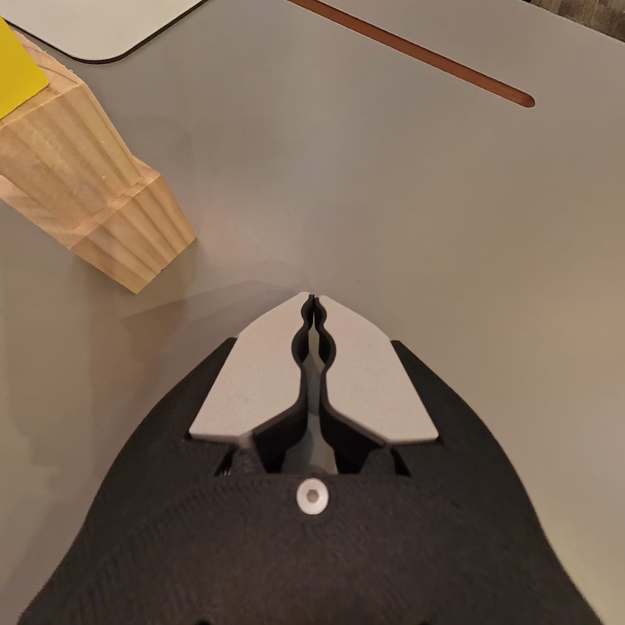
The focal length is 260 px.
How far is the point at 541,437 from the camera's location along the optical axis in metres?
0.150

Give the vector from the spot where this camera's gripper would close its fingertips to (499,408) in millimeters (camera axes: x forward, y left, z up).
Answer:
(9, -109, -64)

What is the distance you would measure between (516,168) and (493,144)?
0.029m

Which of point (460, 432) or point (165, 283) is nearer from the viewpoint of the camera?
point (460, 432)

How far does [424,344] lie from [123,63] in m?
0.316

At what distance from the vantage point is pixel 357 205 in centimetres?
19.0

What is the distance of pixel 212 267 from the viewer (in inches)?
6.49

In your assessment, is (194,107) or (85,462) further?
(194,107)

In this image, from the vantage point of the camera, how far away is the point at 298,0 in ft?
0.851

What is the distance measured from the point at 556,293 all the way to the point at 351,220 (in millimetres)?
151

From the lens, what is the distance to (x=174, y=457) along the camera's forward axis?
0.060m

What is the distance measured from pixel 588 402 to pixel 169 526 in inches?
8.83

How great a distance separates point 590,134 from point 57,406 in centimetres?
44.7

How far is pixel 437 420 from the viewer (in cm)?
6.9

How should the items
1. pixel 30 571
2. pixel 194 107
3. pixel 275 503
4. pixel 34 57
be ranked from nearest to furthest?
pixel 275 503
pixel 34 57
pixel 30 571
pixel 194 107

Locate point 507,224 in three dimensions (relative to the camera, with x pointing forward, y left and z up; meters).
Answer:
(0.197, -0.146, 0.066)

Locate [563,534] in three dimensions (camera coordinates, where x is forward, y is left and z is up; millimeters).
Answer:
(136, -130, -115)

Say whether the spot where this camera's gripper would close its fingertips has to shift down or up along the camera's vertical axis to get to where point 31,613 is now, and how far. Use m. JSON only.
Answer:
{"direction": "down", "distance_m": 0.054}

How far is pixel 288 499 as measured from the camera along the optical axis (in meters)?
0.050

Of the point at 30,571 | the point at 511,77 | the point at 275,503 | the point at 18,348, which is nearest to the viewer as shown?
the point at 275,503

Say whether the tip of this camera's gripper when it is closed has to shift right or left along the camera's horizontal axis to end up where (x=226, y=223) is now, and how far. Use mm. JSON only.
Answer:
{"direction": "left", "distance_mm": 58}

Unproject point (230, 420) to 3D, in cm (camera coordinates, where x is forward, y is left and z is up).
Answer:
(6.8, 2.1, -2.8)

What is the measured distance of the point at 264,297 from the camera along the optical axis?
16.2 centimetres

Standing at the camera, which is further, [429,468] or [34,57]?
[34,57]

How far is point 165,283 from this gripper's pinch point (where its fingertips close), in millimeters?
91

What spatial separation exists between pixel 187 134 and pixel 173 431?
0.709ft

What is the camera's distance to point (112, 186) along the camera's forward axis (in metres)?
0.112
